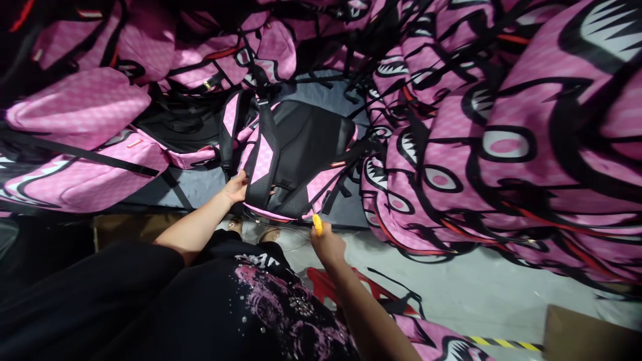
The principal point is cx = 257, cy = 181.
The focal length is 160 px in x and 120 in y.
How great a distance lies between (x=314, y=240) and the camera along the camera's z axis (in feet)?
1.355

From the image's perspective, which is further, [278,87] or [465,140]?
[278,87]

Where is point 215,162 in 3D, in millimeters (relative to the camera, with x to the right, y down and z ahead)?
(-158, -94, 593)

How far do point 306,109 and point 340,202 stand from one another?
1.476 ft

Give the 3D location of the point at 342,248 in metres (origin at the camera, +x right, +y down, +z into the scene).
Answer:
(0.209, 0.218, 0.390)

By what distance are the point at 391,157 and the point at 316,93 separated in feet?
1.739

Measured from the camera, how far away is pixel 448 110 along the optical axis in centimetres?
40.1

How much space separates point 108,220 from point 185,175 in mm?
363

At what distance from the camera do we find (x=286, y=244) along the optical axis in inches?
47.94

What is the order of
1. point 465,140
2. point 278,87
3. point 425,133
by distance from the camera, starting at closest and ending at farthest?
point 465,140 → point 425,133 → point 278,87

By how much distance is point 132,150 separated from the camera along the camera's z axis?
418mm

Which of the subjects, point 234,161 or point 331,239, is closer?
point 331,239

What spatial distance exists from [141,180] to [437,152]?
828 millimetres

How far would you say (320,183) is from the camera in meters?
0.465

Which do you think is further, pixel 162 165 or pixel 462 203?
pixel 162 165

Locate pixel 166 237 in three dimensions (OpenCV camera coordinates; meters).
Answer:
(-0.174, 0.143, 0.305)

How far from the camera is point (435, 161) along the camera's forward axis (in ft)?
1.291

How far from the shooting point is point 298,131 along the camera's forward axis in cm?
47.1

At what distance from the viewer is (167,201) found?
1.901ft

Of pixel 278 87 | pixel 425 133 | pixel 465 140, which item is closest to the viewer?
pixel 465 140

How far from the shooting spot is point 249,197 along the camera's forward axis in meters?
0.435

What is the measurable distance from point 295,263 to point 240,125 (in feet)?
4.255

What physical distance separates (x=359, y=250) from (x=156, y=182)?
5.210 feet
